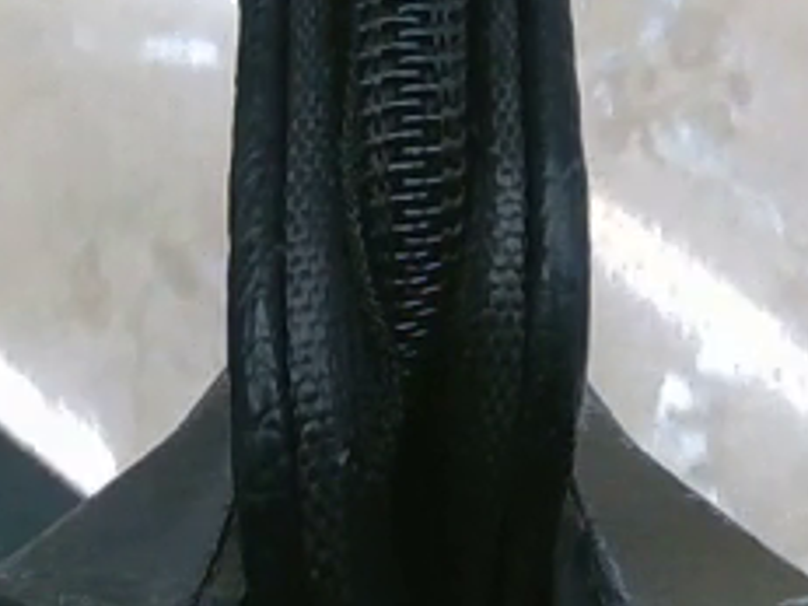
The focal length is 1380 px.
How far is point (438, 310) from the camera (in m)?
0.088
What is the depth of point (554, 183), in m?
0.089
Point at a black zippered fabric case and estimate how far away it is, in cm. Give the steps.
Position in the image: (410, 155)
Endpoints: (232, 245), (585, 245)
Size in the image = 585 − 232 = 353 px
True size ≈ 2.3 cm
Distance = focal length × true size ÷ size in the image = 1380 × 2.3 ÷ 353 = 9.0 cm
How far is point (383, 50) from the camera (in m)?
0.095
